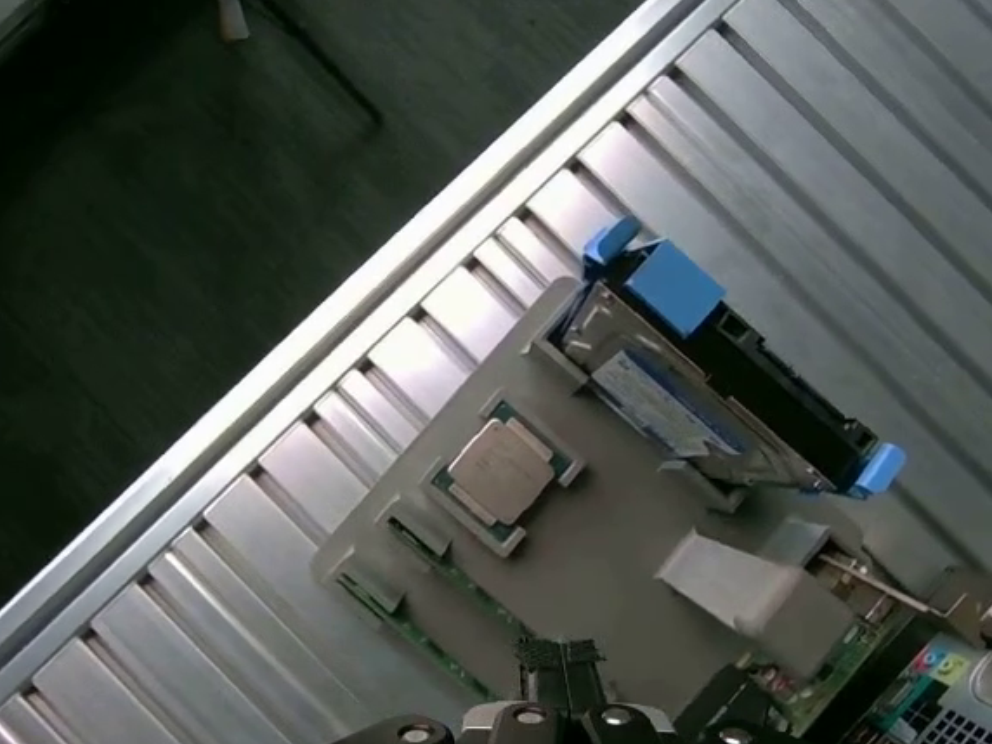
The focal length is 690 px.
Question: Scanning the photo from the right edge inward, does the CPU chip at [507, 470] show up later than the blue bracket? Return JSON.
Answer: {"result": "yes"}

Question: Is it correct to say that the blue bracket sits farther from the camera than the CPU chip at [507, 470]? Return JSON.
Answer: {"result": "no"}

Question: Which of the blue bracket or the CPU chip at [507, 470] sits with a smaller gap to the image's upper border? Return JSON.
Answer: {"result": "the blue bracket"}

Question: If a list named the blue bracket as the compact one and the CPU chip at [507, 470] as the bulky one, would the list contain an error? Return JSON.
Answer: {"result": "no"}

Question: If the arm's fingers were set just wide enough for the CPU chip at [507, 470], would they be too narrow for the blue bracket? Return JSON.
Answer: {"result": "no"}

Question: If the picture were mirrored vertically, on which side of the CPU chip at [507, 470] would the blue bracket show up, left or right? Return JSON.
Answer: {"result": "right"}

